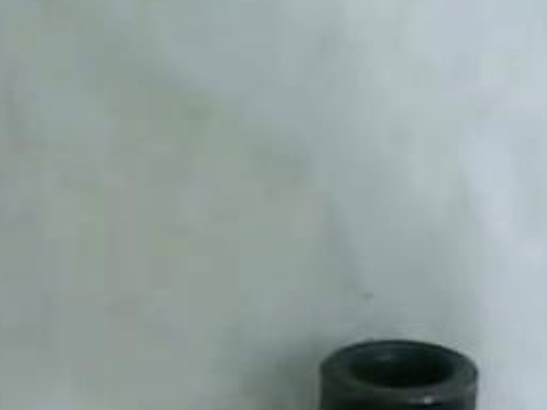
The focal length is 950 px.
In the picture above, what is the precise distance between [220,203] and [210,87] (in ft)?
0.056

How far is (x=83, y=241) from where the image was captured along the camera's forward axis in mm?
150

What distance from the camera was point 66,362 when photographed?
0.508ft

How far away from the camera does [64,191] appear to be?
14.9 cm

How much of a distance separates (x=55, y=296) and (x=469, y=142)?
0.067 m

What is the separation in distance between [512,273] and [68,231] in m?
0.068

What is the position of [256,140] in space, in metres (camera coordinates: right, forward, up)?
(-0.002, 0.144, 0.009)

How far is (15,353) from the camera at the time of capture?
0.155m

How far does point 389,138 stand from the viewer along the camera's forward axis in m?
0.142

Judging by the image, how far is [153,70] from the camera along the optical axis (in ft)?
0.472

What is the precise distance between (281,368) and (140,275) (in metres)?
0.026

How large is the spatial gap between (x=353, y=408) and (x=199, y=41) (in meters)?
0.058

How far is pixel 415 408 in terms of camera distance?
0.116 metres

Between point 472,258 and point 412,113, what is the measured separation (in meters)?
0.024

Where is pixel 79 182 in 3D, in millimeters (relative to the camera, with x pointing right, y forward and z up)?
(-28, 148, 3)

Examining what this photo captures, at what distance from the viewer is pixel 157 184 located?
0.147m

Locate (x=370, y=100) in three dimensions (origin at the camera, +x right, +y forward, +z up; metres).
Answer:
(0.014, 0.141, 0.015)

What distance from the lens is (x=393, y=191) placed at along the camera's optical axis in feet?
0.472
